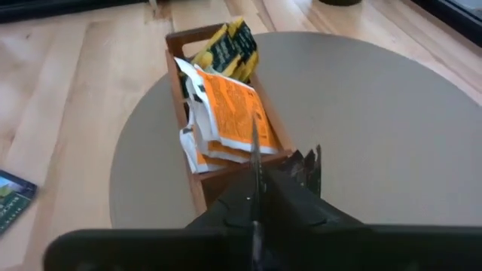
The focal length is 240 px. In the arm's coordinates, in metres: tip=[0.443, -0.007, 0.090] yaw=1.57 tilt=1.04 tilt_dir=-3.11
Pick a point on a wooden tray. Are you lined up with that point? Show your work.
Wooden tray: pixel (208, 184)
Going straight down, the gripper lands at: (260, 242)
Error right in the image ≈ -0.035 m
Error up in the image ≈ 0.026 m
Image right, in the arm's axes = (cos(yaw), sin(yaw)) = (cos(1.57), sin(1.57)) = (0.001, 1.000)
Image up, in the arm's axes = (-sin(yaw), cos(yaw)) = (-1.000, 0.001)
Move = error right × image right + error up × image up = -0.035 × (0.001, 1.000) + 0.026 × (-1.000, 0.001) = (-0.026, -0.035) m
Target = tip + move = (0.443, -0.007) + (-0.026, -0.035) = (0.417, -0.042) m
Distance to move = √((-0.026)² + (-0.035)²) = 0.044 m
Lined up (within 0.02 m)? 0.044 ≥ 0.02, so no
